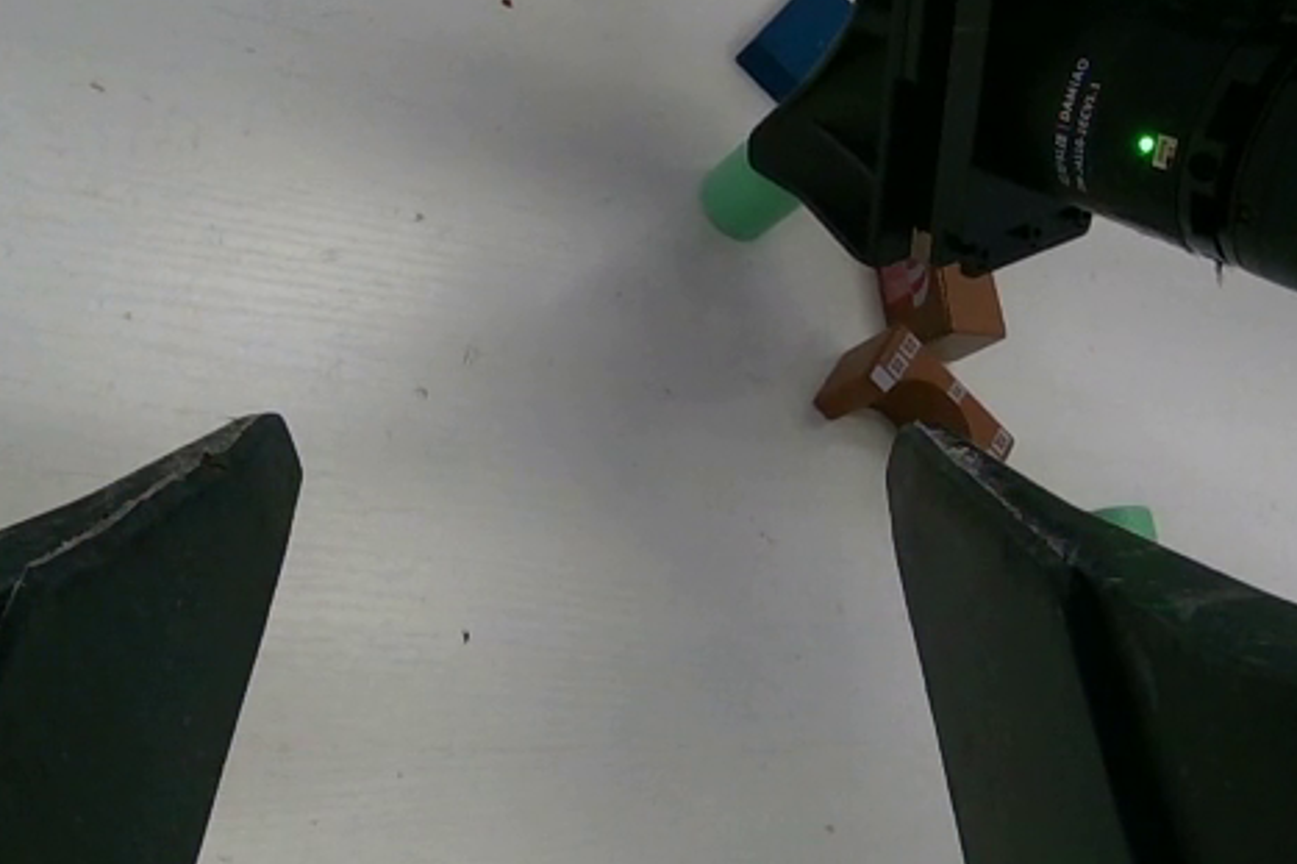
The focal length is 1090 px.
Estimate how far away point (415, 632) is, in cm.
28.6
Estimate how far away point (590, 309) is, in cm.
34.8
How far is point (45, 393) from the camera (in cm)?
26.5
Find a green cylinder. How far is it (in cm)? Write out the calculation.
Location: (742, 201)
Endpoints: (713, 168), (771, 229)
Span in the image = sqrt((771 - 713)^2 + (229 - 168)^2) = 84 px
Physical span: about 2.9 cm
Distance = focal length * physical span / span in the image = 1090 * 2.9 / 84 = 37.6 cm
